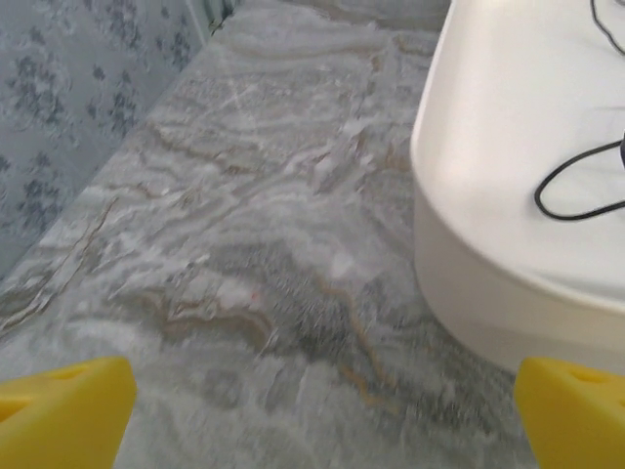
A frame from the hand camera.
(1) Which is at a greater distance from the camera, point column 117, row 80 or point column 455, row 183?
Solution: point column 117, row 80
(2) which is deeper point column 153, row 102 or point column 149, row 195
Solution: point column 153, row 102
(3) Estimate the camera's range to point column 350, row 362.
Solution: around 15.7 cm
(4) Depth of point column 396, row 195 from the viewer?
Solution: around 20.8 cm
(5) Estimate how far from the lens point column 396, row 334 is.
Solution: around 16.2 cm
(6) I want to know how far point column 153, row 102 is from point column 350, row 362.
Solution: around 35.7 cm
